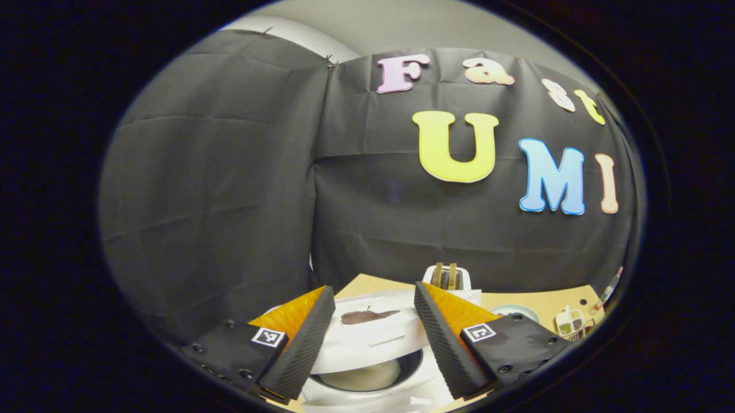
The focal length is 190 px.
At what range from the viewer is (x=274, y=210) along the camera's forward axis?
747mm

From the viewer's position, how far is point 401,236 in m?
0.762

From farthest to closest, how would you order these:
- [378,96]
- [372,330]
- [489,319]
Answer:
[378,96], [372,330], [489,319]

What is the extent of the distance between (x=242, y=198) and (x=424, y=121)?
84.0 cm

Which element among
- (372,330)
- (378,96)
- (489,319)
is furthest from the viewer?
(378,96)

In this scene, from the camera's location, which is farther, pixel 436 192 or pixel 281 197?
pixel 281 197

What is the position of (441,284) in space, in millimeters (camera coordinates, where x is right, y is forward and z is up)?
(194, 419, -229)

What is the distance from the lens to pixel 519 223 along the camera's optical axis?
1.755 feet

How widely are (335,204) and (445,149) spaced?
0.574 m

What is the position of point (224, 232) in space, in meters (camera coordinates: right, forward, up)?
(-0.571, 0.559, -0.108)

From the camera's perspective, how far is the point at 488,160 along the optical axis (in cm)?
57.4

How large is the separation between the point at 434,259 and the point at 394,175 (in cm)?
43.7

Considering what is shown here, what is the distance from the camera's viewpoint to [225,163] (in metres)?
0.533

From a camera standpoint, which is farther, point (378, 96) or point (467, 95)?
point (378, 96)

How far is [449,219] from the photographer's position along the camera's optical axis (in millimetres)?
673

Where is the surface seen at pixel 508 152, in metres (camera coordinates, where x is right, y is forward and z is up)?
(0.547, 0.531, 0.249)

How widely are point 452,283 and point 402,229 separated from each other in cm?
38.2

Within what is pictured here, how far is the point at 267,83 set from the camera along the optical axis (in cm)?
57.0

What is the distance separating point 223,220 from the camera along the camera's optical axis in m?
0.552

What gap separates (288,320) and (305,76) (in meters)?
1.176

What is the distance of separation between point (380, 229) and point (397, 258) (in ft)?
0.559

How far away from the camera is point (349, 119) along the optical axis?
2.667 ft

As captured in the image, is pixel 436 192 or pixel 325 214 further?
pixel 325 214
